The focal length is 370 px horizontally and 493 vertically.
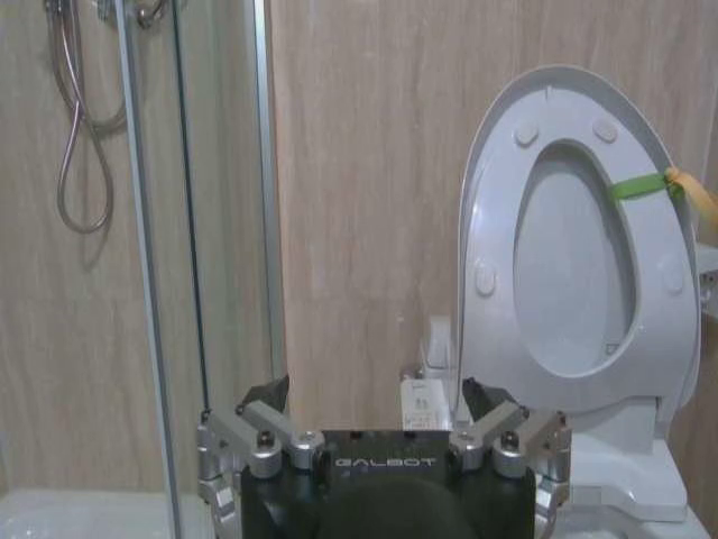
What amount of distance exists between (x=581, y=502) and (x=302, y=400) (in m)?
0.668

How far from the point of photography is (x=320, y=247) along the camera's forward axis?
97.3 centimetres

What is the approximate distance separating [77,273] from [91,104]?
36.0 centimetres

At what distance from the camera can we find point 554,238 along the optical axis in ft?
2.175

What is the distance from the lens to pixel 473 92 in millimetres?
901

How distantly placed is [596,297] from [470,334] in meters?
0.248

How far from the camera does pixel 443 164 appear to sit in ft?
3.050

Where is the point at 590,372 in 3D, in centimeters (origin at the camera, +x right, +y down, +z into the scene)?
(39.6, 12.8, 61.4)

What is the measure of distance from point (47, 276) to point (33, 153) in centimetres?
26.3

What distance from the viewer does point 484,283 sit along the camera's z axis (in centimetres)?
62.0

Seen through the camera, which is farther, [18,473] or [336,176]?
[18,473]

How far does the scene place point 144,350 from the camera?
104.4cm

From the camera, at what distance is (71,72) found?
99.0 centimetres

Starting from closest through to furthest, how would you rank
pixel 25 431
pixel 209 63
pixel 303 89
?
pixel 209 63 < pixel 303 89 < pixel 25 431

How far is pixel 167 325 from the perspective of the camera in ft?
3.308

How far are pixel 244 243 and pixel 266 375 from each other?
0.278 metres

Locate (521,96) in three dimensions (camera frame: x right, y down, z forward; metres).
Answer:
(0.301, -0.247, 0.671)

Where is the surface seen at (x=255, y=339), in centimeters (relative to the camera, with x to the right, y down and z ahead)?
(-26.4, 12.6, 91.2)

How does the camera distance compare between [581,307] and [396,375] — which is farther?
[396,375]

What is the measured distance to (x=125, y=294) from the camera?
104.5 cm

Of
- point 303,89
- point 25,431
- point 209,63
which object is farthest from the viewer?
point 25,431

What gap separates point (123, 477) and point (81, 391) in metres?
0.233
